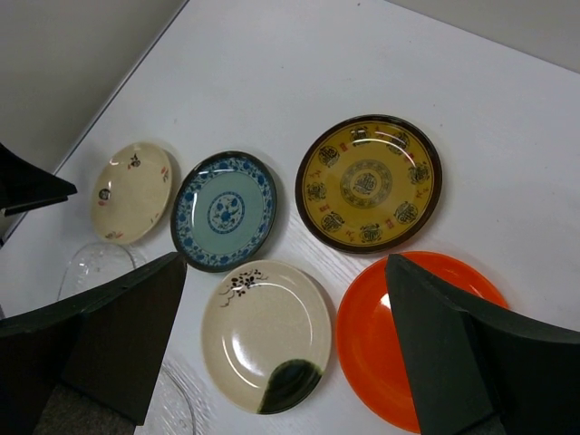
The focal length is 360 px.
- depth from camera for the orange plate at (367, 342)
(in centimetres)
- 33.3 centimetres
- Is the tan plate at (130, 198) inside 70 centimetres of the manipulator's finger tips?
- Yes
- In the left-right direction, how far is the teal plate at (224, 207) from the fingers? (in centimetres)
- 8.7 centimetres to the left
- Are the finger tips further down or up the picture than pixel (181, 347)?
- Up
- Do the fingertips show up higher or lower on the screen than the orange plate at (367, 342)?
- Higher
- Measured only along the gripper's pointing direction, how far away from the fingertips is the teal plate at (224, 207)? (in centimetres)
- 21.1 centimetres
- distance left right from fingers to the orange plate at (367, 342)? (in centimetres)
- 7.1 centimetres to the right
